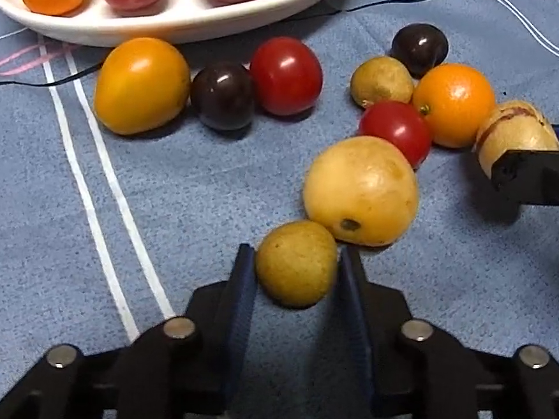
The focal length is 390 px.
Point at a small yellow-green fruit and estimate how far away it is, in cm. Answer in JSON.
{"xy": [297, 272], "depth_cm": 10.7}
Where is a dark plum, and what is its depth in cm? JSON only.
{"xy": [224, 95], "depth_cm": 14.3}
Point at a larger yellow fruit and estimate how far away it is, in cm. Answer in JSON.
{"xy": [360, 189], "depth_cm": 11.7}
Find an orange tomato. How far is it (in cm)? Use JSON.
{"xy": [141, 86], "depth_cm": 13.6}
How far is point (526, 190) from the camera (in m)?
0.11
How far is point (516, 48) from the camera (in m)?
0.23
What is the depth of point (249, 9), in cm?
15.7
